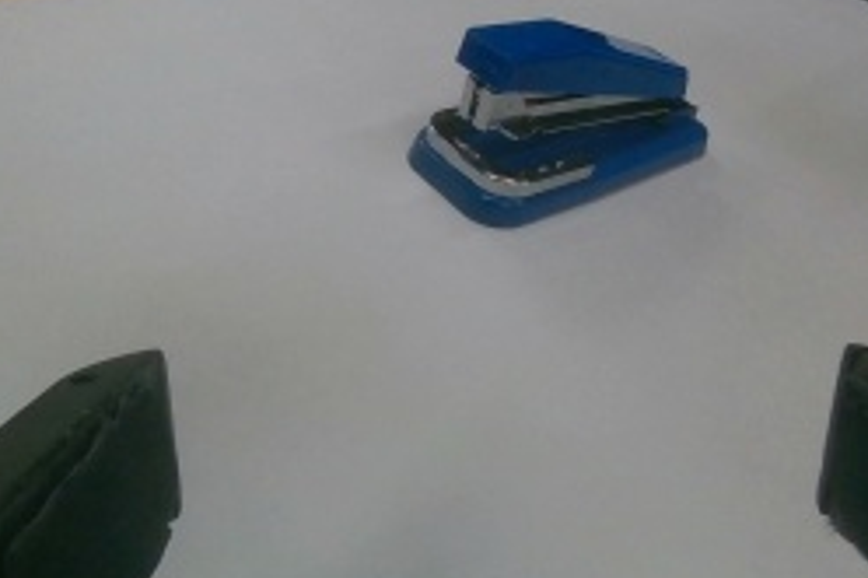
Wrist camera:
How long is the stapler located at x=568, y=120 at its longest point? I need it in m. 0.113 meters
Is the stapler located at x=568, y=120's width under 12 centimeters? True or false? true
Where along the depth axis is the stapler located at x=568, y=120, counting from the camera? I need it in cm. 28.1 centimeters
